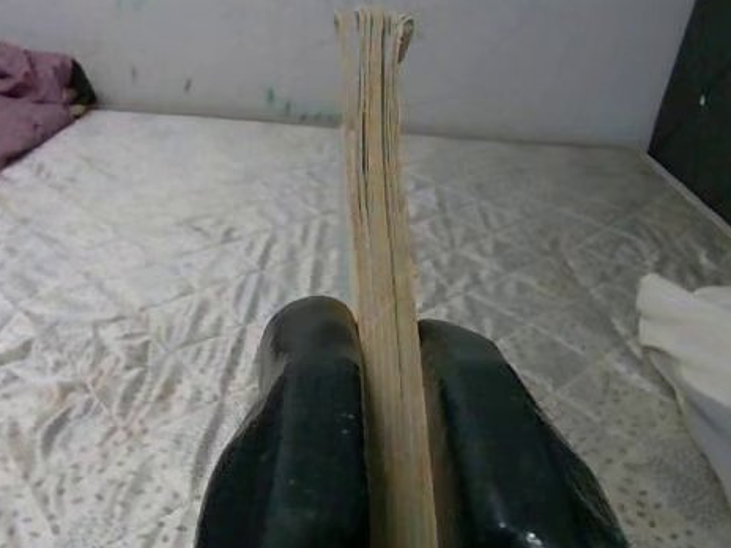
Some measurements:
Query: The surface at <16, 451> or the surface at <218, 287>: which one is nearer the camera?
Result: the surface at <16, 451>
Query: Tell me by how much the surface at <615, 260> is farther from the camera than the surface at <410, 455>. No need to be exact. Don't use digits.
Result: ninety-two centimetres
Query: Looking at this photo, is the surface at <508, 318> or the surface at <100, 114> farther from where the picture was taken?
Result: the surface at <100, 114>
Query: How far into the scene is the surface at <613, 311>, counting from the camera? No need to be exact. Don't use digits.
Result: eighty-seven centimetres
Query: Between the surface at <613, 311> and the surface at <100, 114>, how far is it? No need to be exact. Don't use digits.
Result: one hundred fourteen centimetres
